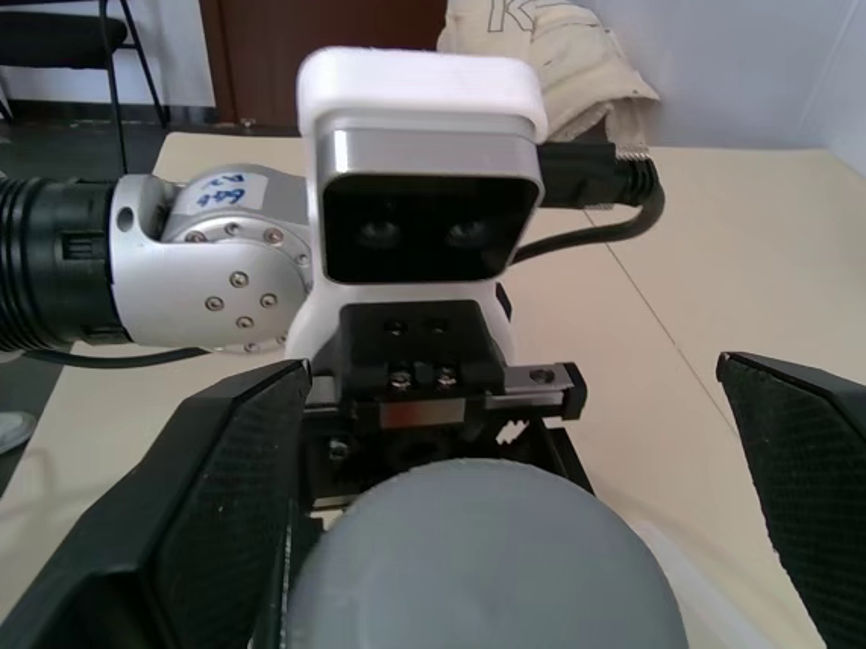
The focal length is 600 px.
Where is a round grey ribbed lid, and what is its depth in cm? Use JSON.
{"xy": [472, 573], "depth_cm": 7.1}
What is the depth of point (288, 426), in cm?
9.2
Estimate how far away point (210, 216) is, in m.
0.181
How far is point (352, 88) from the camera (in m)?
0.103
